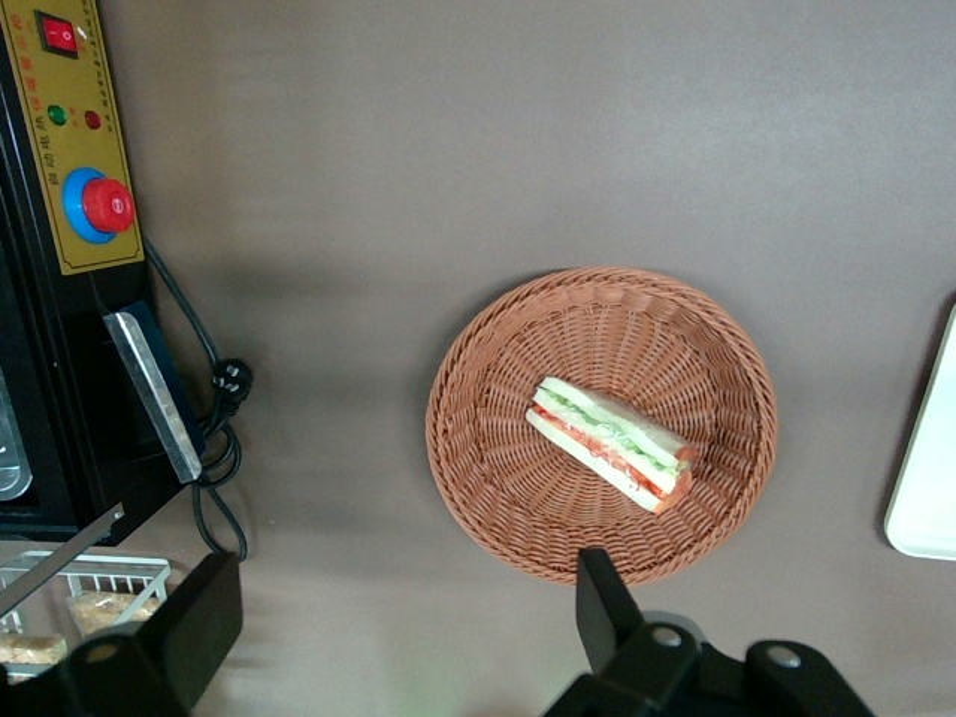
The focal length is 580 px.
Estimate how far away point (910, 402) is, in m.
0.512
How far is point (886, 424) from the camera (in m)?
0.520
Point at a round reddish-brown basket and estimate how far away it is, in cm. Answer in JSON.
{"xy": [632, 335], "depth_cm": 50.3}
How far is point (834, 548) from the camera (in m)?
0.562
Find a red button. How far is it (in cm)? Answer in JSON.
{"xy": [108, 200], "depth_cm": 44.8}
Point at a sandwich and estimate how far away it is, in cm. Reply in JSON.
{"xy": [632, 451], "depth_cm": 43.8}
